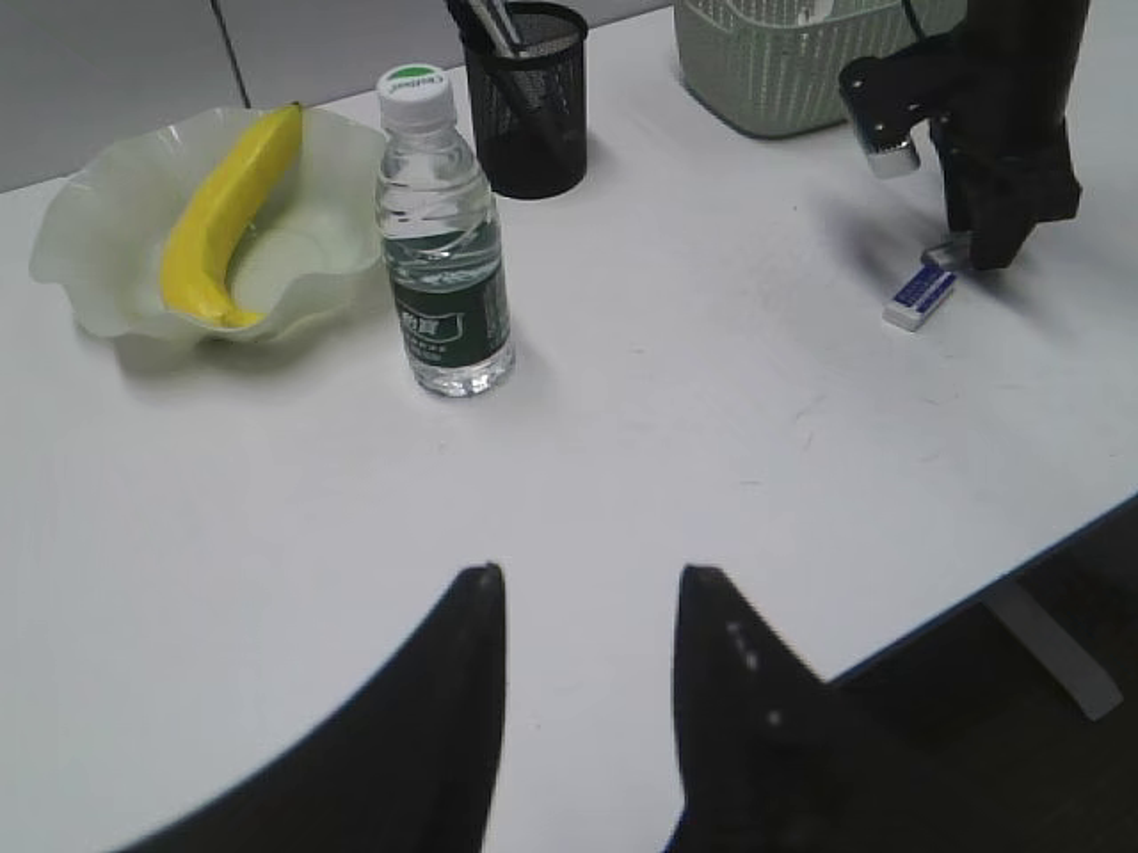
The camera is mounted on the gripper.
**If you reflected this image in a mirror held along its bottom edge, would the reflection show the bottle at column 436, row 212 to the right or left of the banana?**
Right

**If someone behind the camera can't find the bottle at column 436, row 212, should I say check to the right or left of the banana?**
Right

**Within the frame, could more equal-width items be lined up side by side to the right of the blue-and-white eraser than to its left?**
No

